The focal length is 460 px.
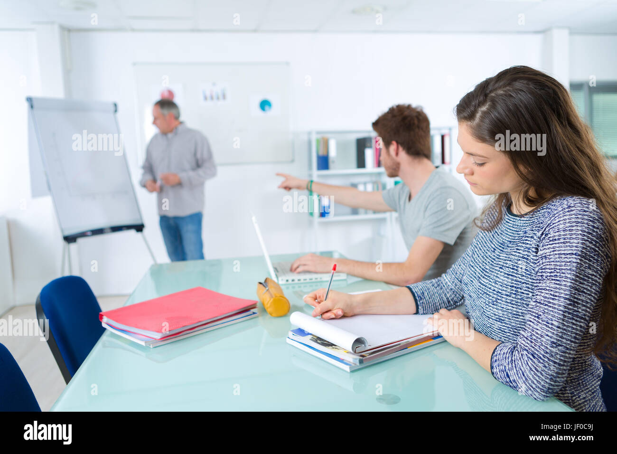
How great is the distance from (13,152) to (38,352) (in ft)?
6.48

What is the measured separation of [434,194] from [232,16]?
2804mm

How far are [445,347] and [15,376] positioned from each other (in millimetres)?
991

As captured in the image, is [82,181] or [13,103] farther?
[13,103]

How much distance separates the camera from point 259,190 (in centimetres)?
449

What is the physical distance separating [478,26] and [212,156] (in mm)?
2850

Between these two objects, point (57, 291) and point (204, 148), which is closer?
point (57, 291)

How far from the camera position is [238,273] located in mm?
1958

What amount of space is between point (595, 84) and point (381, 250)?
117 inches

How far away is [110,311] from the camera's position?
1338 mm

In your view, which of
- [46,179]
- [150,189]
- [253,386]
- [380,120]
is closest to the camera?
[253,386]

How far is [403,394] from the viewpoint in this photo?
0.88 meters

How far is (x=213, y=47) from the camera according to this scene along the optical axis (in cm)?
428

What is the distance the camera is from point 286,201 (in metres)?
4.54

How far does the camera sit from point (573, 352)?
85 cm

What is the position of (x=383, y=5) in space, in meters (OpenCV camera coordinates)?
(0.61, -1.79, 3.76)

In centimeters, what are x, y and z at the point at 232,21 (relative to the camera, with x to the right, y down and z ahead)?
(-65, -176, 399)

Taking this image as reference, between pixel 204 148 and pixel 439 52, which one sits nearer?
pixel 204 148

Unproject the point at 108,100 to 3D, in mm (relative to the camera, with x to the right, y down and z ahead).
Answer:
(-1788, -1133, 4164)

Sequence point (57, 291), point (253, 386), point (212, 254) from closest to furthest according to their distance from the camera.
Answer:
point (253, 386)
point (57, 291)
point (212, 254)

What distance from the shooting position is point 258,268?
2.04 metres

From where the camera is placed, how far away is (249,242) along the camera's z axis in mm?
4527

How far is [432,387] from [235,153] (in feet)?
12.4
